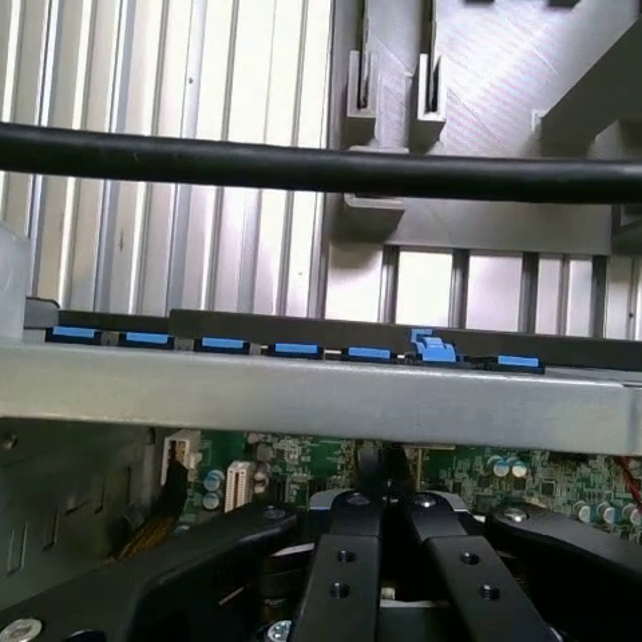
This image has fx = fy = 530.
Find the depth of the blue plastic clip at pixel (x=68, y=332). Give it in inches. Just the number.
5.6

